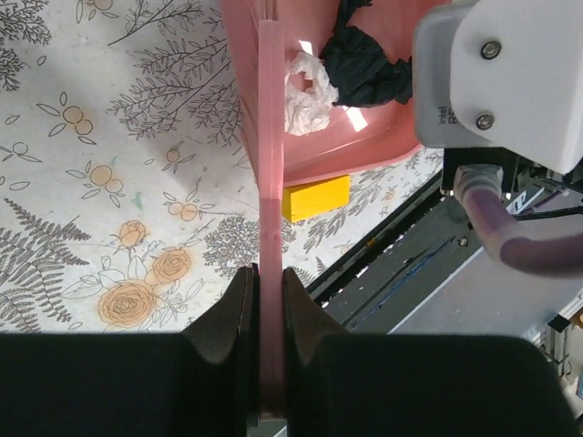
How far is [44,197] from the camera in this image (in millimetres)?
212

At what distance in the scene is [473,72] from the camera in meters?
0.112

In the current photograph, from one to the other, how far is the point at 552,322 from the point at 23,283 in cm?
85.2

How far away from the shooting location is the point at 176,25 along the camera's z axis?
0.207 m

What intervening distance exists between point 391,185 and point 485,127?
0.779ft

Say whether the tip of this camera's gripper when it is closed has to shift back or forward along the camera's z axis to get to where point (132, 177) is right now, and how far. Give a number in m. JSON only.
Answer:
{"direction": "forward", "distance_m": 0.084}

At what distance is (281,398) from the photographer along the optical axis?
10.2 centimetres

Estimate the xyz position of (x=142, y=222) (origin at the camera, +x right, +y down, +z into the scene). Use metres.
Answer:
(-0.096, 0.003, 0.249)

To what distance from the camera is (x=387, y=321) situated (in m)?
0.448

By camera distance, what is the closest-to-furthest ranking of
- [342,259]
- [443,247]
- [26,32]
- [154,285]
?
[26,32], [154,285], [342,259], [443,247]

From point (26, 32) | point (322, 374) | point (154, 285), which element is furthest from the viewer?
point (154, 285)

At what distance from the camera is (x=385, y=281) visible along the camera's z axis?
416mm

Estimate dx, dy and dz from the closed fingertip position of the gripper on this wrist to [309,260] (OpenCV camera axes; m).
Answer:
(0.023, 0.017, 0.195)

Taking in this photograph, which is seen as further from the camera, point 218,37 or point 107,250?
point 107,250

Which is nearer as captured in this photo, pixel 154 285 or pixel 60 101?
pixel 60 101

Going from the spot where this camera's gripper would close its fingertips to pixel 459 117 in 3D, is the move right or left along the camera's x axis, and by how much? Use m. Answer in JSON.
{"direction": "right", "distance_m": 0.058}

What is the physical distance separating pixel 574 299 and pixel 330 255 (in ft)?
2.166

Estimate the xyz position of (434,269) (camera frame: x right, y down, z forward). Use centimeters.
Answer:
(16.0, 5.7, 44.6)

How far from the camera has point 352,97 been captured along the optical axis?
25.5 centimetres

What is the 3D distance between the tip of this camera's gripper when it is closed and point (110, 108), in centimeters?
13.5

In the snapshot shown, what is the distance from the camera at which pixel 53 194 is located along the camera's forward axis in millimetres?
214

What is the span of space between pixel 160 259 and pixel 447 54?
0.218 meters

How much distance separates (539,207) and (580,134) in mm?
449

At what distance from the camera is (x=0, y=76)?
0.586ft

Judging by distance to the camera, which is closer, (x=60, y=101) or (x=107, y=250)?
(x=60, y=101)

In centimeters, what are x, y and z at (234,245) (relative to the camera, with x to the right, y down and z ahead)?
(-4.3, 2.0, 29.5)

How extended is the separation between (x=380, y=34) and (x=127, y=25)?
155 mm
